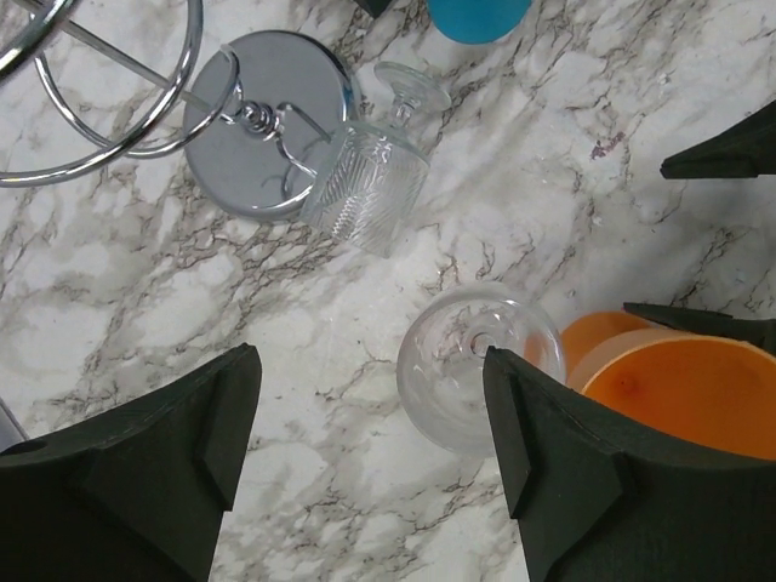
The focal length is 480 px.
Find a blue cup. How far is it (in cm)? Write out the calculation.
Pixel: (464, 21)
Edges: (434, 21), (518, 21)
Span in the image = 518 - 434 = 84 px
True span: about 5.9 cm
Distance from the camera = focal length * true span / span in the image = 480 * 5.9 / 84 = 33.7 cm
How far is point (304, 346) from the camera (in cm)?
37.2
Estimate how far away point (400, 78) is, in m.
0.33
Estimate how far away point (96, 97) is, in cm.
41.4
